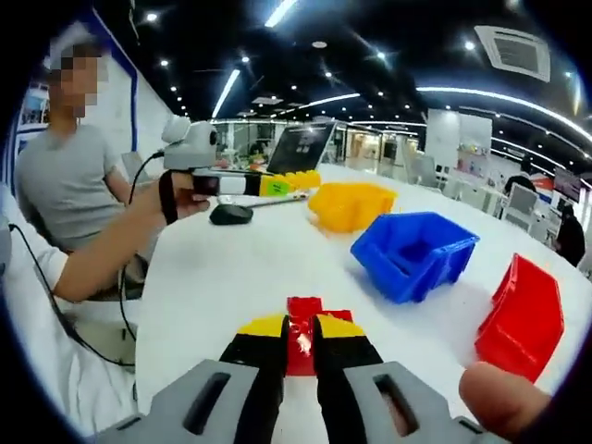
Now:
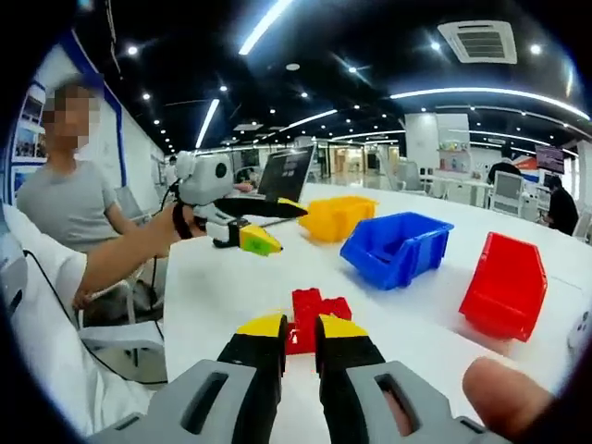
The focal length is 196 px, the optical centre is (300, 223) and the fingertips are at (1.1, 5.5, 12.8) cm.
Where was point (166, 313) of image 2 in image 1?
[145, 295]
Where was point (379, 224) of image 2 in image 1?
[399, 222]
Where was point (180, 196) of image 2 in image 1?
[167, 162]
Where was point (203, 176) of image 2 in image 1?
[196, 142]
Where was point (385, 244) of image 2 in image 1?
[401, 246]
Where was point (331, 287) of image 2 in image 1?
[336, 294]
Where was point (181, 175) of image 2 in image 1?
[172, 140]
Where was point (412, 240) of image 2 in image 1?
[439, 250]
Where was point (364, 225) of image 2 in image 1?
[384, 221]
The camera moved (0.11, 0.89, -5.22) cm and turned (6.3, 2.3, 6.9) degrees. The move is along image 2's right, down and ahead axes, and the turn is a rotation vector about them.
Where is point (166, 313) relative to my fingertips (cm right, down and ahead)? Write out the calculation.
Same point in image 1: (145, 295)
Lens distortion: too large to triangulate
Estimated depth ~ 21.2 cm
Right of the camera ~ -19.4 cm
Down from the camera ~ 13.0 cm
Offset = (right, down, depth) - fingertips = (-19.4, 13.0, 21.2) - (1.1, 5.5, 12.8) = (-20.5, 7.5, 8.4) cm
Is that point where the fingertips would close? no
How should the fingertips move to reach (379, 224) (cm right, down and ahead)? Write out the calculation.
Same point in image 1: (399, 222)
Lens distortion: too large to triangulate
Estimated depth ~ 32.6 cm
Right of the camera ~ 14.1 cm
Down from the camera ~ 0.1 cm
Offset = (right, down, depth) - fingertips = (14.1, 0.1, 32.6) - (1.1, 5.5, 12.8) = (13.0, -5.4, 19.8) cm
Is that point where the fingertips would close? no
